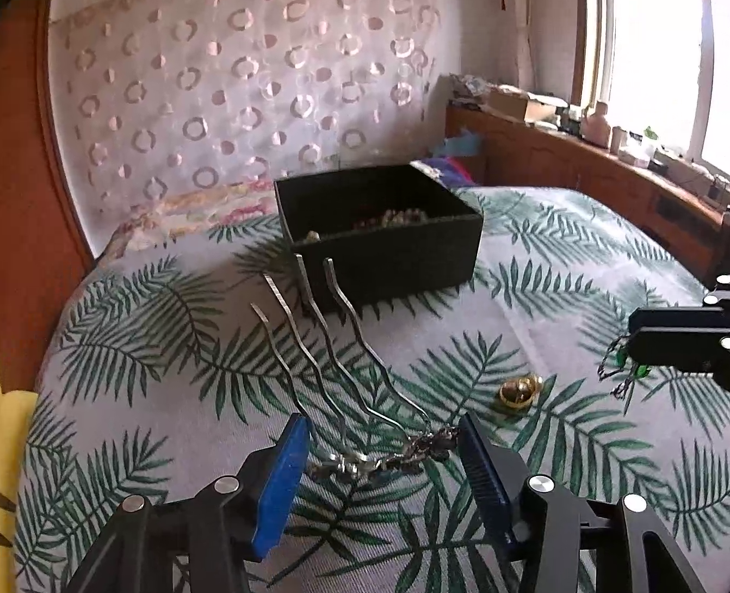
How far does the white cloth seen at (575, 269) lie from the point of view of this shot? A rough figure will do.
The white cloth seen at (575, 269) sits about 26 centimeters away.

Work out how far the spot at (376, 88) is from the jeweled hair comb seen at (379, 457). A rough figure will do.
The distance is about 217 centimeters.

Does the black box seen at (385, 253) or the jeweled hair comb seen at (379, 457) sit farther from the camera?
The black box is deeper.

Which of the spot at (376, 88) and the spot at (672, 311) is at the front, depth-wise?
The spot at (672, 311), I think.

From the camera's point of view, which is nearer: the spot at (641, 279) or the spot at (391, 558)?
The spot at (391, 558), by the look of it.

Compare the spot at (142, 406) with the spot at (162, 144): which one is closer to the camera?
It's the spot at (142, 406).

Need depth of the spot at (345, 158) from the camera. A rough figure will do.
About 205 centimeters from the camera.

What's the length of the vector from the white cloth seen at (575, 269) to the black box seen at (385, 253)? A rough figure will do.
Around 19 centimeters, point to point.

